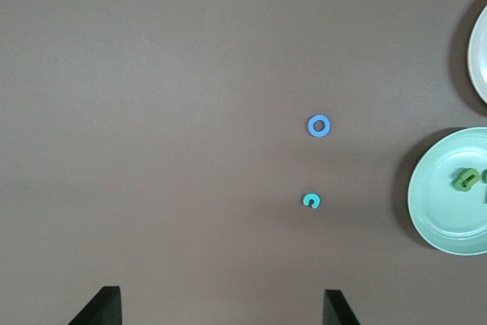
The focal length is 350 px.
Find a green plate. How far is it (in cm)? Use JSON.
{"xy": [458, 223], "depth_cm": 54.1}
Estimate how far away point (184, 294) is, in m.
0.578
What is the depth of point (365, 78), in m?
0.509
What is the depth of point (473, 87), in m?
0.509
